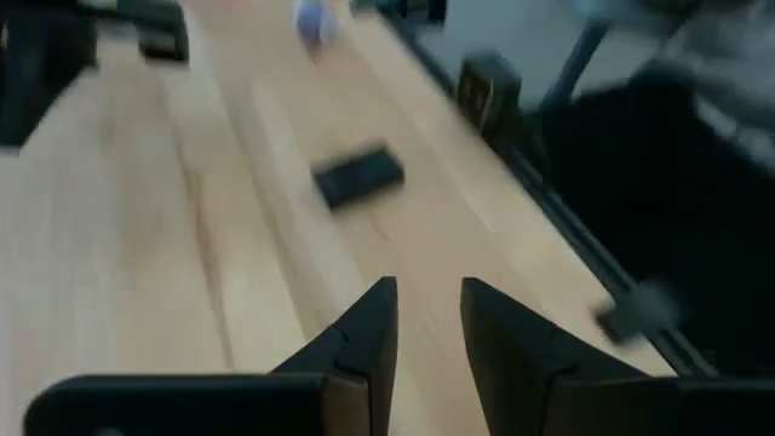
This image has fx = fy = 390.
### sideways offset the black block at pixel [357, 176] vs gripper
Something like 3.5 cm left.

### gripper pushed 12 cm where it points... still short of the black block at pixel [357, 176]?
Yes

